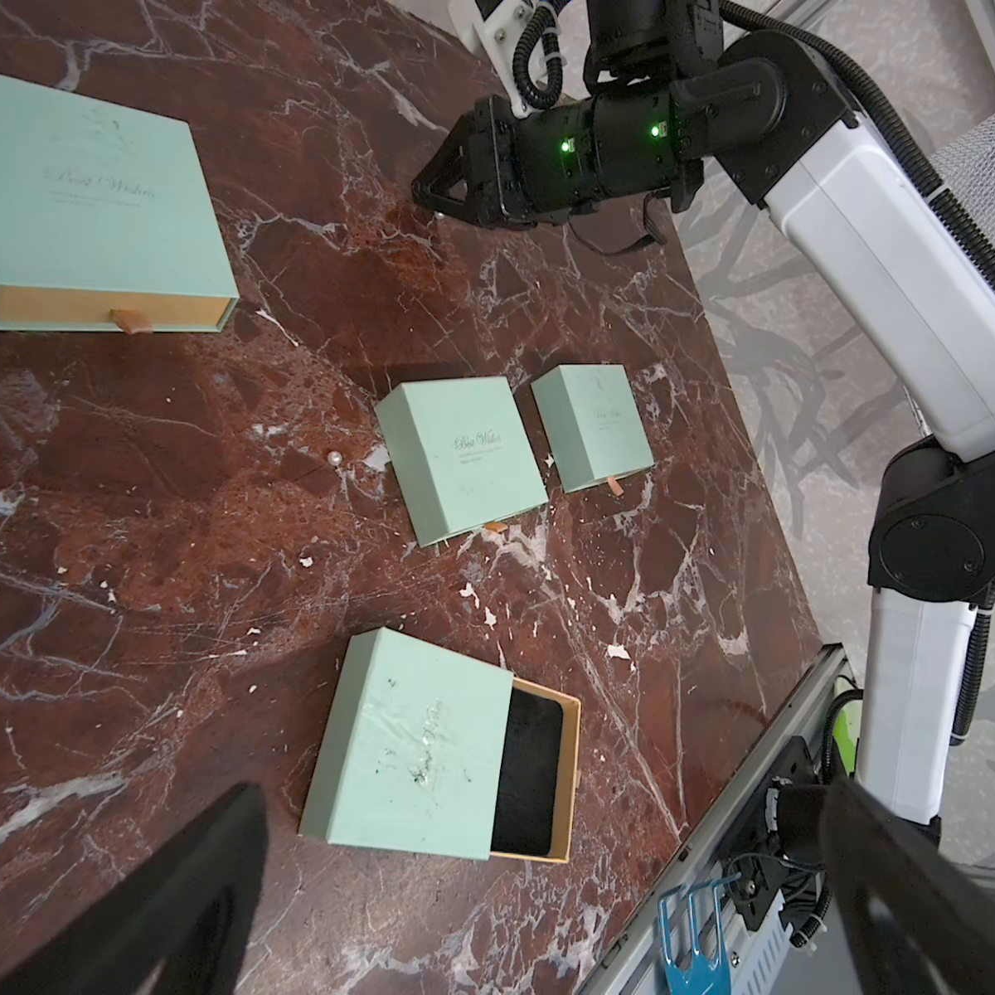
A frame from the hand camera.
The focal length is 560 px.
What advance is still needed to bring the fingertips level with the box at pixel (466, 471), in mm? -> about 258 millimetres
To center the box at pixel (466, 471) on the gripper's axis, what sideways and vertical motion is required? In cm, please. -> 4.8 centimetres left, 5.9 centimetres down
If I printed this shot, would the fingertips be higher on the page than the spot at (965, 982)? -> yes
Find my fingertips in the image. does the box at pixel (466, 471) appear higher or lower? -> higher
